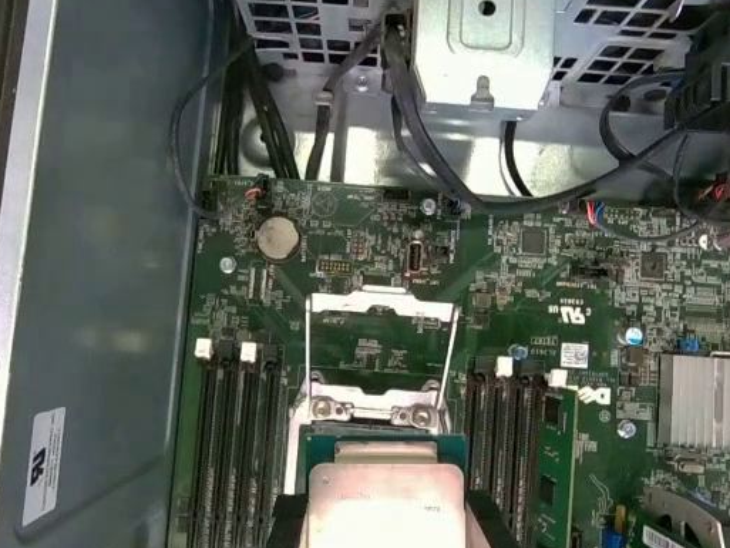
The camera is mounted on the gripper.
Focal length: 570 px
**distance camera the point at (x=337, y=523)
In cm, please. Return JSON.**
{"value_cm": 14.8}

**If you stretched a string from the point at (x=396, y=172) straight to the point at (x=255, y=417), how long would it be, in cm? Return JSON.**
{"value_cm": 14.0}

**depth of the point at (x=345, y=291)
In cm, please. Return JSON.**
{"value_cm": 27.1}

